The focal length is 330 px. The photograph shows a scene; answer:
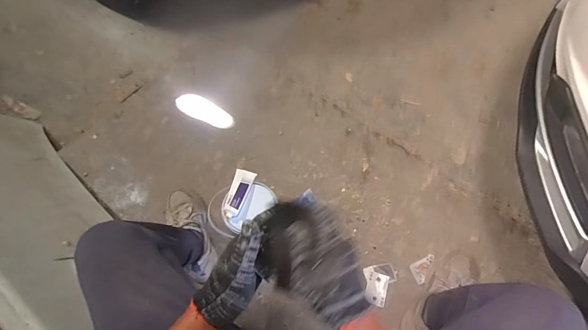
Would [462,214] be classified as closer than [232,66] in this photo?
Yes

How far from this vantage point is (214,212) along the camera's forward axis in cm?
80.7

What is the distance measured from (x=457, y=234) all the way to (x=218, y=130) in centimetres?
77.6

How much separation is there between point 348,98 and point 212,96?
0.465m

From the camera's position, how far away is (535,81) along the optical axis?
798 millimetres

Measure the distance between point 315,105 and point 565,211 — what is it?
727 millimetres

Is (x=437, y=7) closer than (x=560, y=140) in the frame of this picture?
No

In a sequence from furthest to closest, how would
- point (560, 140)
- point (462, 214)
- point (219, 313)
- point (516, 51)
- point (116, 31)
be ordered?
point (516, 51), point (116, 31), point (462, 214), point (560, 140), point (219, 313)

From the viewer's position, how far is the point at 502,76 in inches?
47.52

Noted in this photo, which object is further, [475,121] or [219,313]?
[475,121]

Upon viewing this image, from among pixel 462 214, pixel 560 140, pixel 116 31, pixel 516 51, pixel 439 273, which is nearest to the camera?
pixel 560 140

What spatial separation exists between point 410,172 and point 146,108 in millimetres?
839

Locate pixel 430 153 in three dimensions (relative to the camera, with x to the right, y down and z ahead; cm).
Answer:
(43.8, -3.9, 106.6)

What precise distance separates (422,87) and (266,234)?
39.14 inches

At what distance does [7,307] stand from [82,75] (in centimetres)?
81.8

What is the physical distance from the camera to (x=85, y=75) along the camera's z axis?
1.043 meters

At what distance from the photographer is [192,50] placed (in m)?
1.197

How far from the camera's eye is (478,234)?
0.940m

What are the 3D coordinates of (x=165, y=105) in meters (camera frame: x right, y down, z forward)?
(-0.407, -0.189, 1.054)

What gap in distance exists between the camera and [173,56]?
1.161m

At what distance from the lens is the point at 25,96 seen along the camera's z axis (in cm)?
90.2

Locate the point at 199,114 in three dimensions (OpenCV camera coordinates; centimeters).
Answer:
(-30.5, -16.3, 107.1)

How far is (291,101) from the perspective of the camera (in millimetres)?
1133
